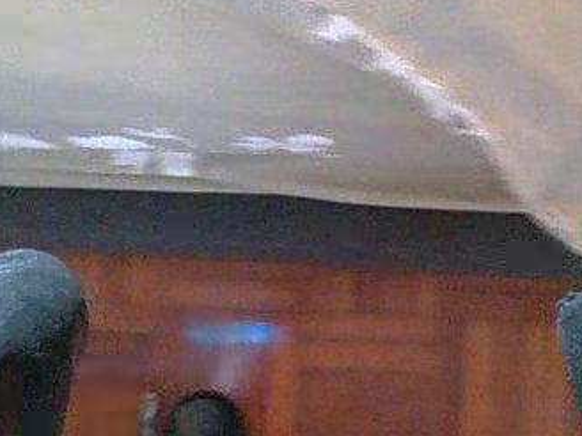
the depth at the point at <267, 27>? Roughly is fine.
23 cm
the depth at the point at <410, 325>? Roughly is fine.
66 cm
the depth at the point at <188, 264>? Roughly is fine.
65 cm
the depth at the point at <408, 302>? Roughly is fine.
66 cm
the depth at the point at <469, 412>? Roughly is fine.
65 cm
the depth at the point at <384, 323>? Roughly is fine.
65 cm
